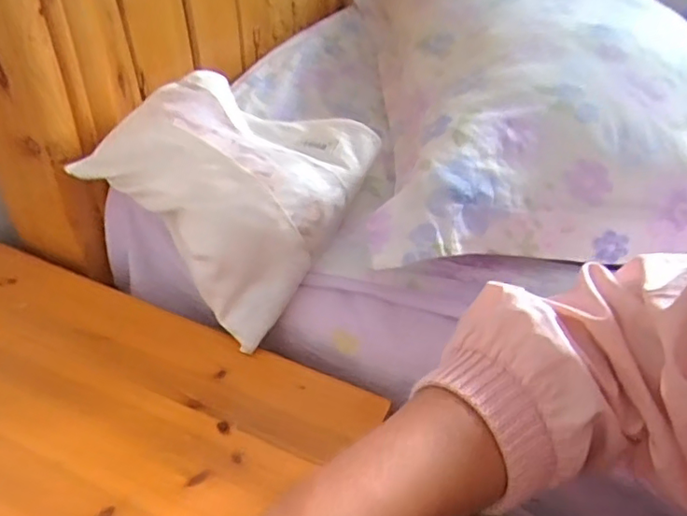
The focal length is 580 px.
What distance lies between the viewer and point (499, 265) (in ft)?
1.387

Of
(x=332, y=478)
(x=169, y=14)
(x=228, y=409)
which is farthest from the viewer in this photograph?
(x=169, y=14)

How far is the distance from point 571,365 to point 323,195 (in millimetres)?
226

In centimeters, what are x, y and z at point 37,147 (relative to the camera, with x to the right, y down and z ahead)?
(-23.9, -8.6, 45.5)

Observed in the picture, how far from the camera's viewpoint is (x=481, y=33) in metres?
0.519

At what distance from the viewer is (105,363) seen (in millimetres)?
428

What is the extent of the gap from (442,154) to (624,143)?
0.127m

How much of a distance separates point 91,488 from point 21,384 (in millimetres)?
108

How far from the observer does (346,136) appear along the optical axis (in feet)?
1.553

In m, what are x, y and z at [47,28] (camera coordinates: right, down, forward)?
(-0.214, -0.165, 0.422)

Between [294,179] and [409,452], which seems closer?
[409,452]

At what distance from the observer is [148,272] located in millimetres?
513

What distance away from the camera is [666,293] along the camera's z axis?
265mm

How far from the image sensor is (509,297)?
299mm

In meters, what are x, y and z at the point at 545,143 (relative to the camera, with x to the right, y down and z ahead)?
(0.142, -0.080, 0.410)

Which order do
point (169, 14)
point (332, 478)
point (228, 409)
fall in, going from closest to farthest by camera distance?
1. point (332, 478)
2. point (228, 409)
3. point (169, 14)

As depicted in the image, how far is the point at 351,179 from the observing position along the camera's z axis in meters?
0.455

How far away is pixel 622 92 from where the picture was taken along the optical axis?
1.379 ft

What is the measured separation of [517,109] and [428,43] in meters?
0.166

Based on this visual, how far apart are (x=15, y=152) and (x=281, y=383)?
284 millimetres

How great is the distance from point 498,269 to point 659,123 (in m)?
0.153

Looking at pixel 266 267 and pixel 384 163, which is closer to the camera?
pixel 266 267
